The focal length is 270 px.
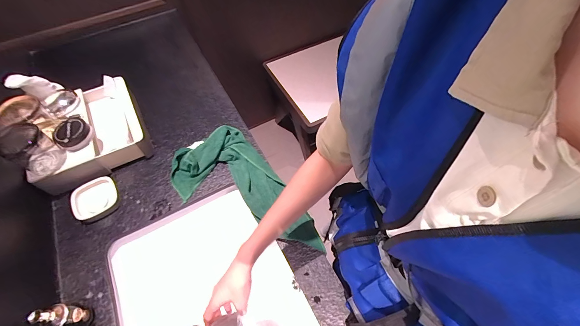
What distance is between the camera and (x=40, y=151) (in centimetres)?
58.6

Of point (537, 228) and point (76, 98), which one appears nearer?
point (537, 228)

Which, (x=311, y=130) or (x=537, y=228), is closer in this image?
(x=537, y=228)

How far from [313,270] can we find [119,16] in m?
1.034

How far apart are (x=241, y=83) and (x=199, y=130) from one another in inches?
42.72

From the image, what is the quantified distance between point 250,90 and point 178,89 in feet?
3.357

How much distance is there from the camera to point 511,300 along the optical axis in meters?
0.164

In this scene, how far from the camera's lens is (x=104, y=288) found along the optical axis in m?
0.513

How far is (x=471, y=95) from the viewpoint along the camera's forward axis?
0.168 metres

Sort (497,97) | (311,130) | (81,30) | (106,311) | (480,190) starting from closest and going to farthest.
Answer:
(497,97) < (480,190) < (106,311) < (81,30) < (311,130)

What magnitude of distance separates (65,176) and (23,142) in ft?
0.317

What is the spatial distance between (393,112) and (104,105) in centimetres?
79.2

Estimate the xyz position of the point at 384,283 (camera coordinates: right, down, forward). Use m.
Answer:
(0.129, 0.164, 0.373)

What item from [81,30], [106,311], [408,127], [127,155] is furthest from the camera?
[81,30]

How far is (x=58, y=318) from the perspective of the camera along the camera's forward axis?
0.422 meters

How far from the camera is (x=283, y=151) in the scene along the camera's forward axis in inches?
66.98

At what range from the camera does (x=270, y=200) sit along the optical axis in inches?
22.73

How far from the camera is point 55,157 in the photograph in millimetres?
588

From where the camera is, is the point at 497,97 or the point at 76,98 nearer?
the point at 497,97

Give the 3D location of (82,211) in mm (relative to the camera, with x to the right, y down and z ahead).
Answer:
(-438, 103, 577)

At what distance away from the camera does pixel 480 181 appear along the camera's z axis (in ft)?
0.570

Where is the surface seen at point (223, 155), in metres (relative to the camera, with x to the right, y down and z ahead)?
(-0.156, -0.019, 0.640)

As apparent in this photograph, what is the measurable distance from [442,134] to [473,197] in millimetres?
50
